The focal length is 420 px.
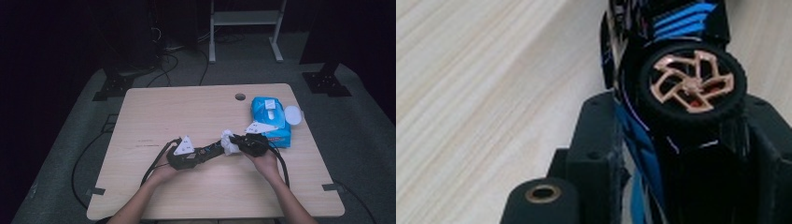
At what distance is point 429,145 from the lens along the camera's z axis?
173 millimetres

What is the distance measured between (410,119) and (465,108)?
0.075 ft

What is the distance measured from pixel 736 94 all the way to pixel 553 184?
0.037 meters

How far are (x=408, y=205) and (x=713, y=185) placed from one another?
12.0 centimetres

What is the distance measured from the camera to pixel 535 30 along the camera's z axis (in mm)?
203

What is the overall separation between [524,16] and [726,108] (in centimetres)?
15.3

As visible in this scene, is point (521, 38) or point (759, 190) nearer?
point (759, 190)

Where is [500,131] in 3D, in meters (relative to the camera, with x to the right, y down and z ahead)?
(-0.036, 0.008, 0.171)

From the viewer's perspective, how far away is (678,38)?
0.087 meters

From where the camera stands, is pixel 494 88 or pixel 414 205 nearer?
pixel 414 205

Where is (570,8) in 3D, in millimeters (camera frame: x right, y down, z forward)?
(-11, -51, 208)

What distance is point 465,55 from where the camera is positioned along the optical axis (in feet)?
0.659

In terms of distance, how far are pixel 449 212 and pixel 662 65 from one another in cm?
10.4

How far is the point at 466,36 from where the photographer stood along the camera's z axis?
20.9cm

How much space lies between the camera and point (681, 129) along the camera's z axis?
77 millimetres

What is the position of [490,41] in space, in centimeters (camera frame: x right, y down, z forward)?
(-4.8, -3.3, 20.3)

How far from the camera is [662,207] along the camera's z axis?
0.082 m

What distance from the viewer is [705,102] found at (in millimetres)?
78

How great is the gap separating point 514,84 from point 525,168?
4.2cm

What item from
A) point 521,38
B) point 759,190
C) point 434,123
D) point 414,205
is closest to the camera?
point 759,190

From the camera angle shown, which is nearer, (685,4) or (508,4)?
(685,4)

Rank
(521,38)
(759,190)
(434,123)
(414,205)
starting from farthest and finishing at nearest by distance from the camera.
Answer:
1. (521,38)
2. (434,123)
3. (414,205)
4. (759,190)

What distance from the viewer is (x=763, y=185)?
0.075 meters
